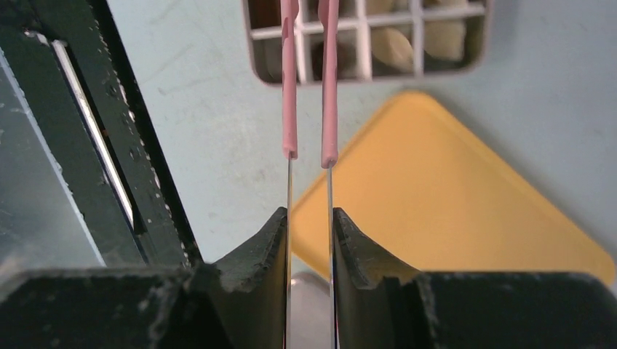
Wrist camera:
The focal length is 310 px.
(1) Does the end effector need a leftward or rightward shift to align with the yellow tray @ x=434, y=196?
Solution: Right.
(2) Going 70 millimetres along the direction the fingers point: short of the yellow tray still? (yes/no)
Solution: Yes.
